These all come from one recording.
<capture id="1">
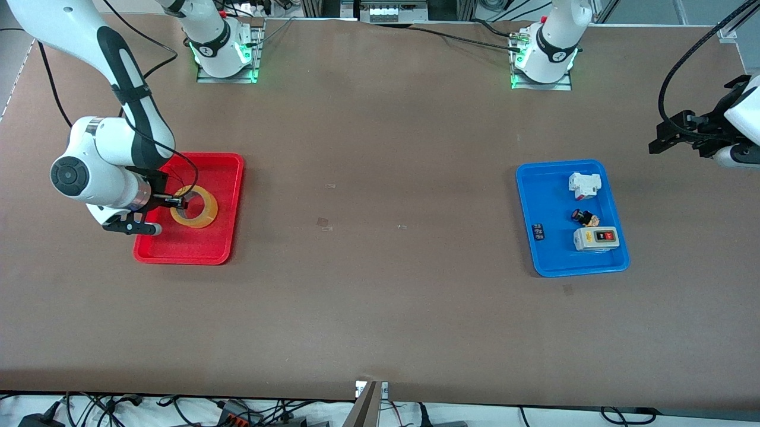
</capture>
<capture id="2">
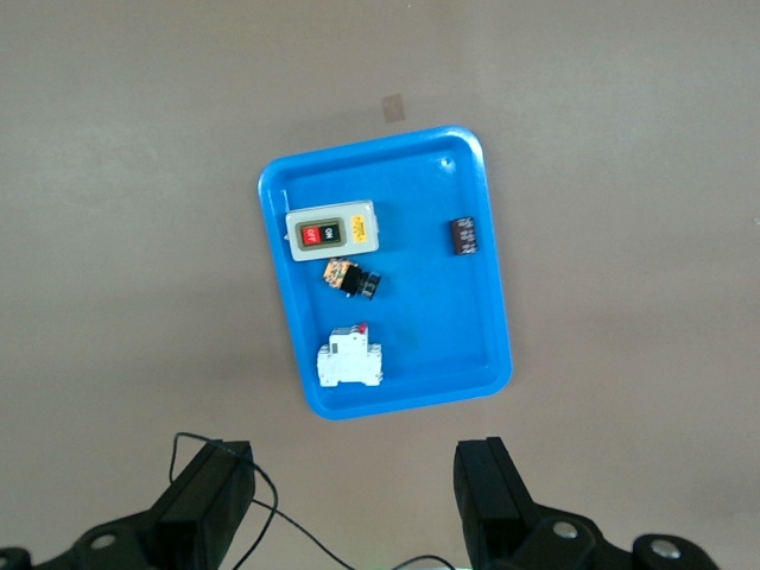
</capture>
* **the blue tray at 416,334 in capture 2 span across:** 26.4 cm
